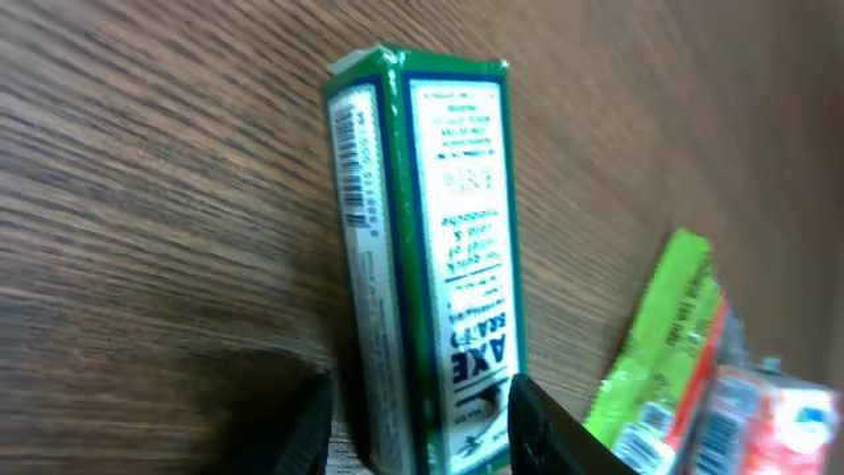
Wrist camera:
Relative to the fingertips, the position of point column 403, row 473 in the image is lower.
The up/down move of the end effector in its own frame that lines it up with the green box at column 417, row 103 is 6.0 centimeters up.
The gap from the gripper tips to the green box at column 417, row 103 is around 6.1 centimeters.
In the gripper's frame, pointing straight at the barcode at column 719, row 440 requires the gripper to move down.
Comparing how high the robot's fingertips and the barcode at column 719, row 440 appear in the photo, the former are higher.
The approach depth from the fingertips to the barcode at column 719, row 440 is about 5.0 centimeters.
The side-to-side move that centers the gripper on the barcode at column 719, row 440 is 12.1 centimeters to the right.
